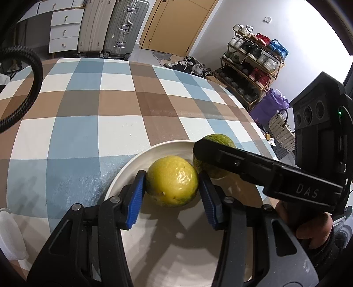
Judging by the image, how wide do you think the smooth yellow-green fruit at (172, 181) is? Round it.
Answer:
~4cm.
Tell me how far into the scene the smooth yellow-green fruit at (172, 181) sits, measured from the camera. Round it.
Answer:
~10cm.
Please tell me the depth of the checked tablecloth at (88, 123) as seen from the camera. Round it.
Answer:
~15cm.
